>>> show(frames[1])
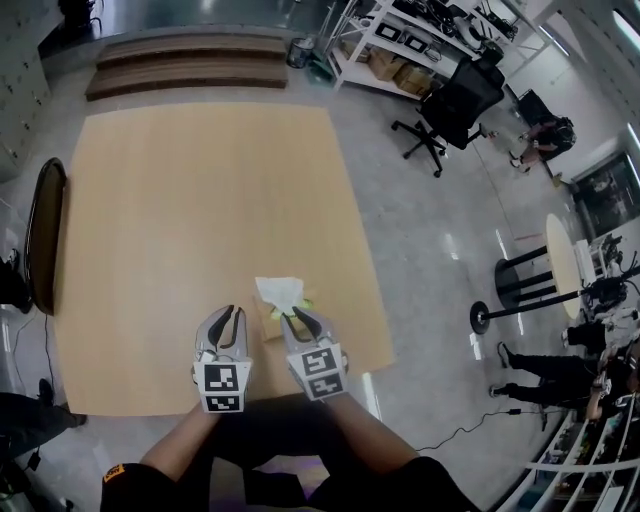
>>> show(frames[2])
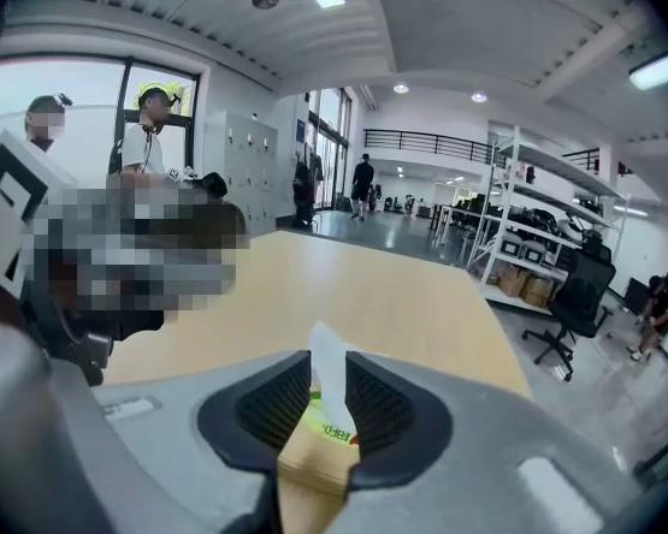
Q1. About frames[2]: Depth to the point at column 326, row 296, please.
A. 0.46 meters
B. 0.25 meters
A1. A

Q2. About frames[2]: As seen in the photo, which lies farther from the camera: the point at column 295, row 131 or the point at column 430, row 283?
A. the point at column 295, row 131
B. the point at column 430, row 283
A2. A

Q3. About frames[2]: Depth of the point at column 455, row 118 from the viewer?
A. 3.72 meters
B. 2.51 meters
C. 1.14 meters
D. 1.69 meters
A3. A

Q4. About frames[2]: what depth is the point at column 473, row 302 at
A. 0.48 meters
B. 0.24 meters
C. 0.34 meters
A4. A

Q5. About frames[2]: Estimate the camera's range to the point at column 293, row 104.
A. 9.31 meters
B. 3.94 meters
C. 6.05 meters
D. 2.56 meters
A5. D

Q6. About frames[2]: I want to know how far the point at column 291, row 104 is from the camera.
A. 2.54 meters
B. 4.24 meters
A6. A

